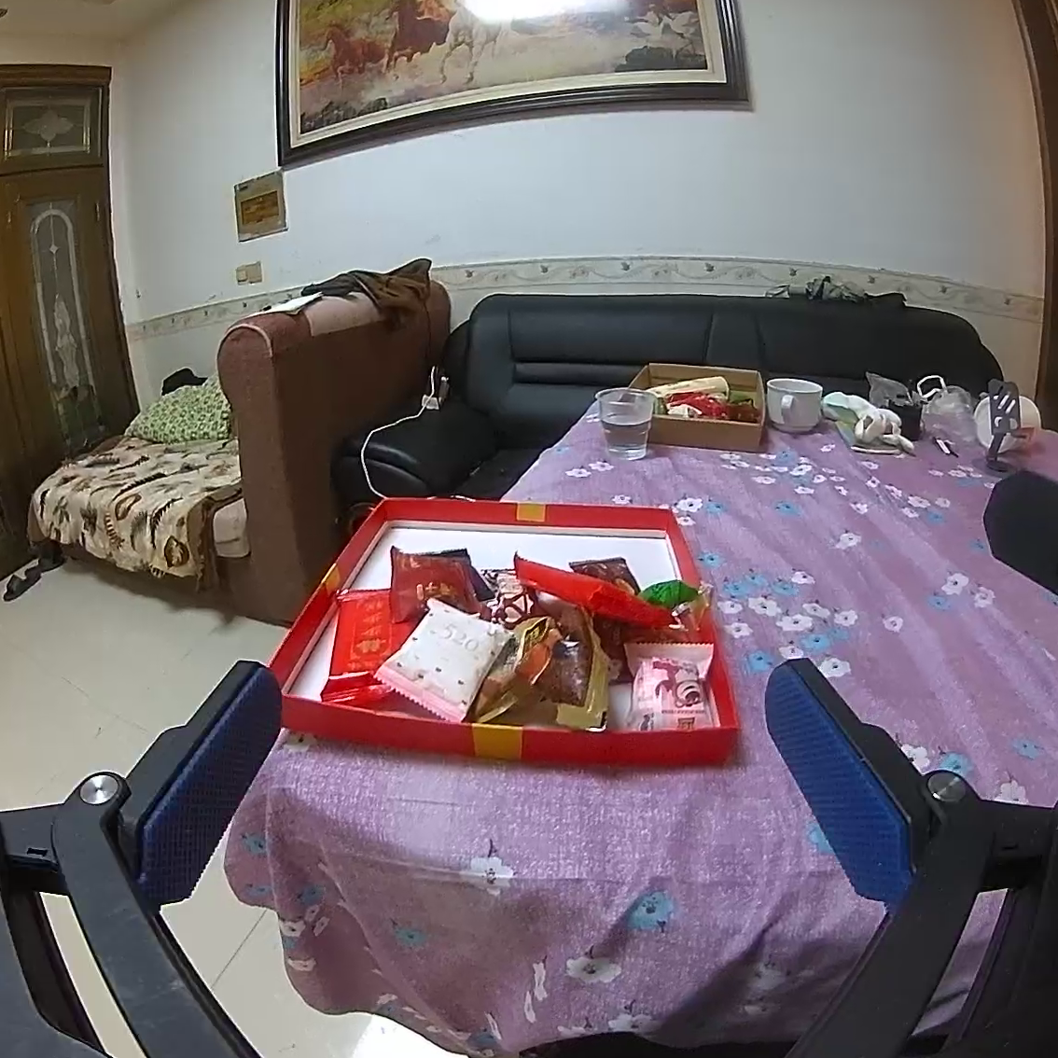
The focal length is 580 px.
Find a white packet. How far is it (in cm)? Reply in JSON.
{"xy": [449, 657], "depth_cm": 29.9}
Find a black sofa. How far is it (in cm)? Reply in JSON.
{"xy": [691, 342], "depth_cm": 166.7}
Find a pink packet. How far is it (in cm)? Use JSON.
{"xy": [673, 692], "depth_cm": 28.9}
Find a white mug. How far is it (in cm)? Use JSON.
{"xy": [794, 403], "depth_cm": 72.6}
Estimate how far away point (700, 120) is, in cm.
158.1
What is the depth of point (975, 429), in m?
0.67
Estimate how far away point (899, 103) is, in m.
1.31
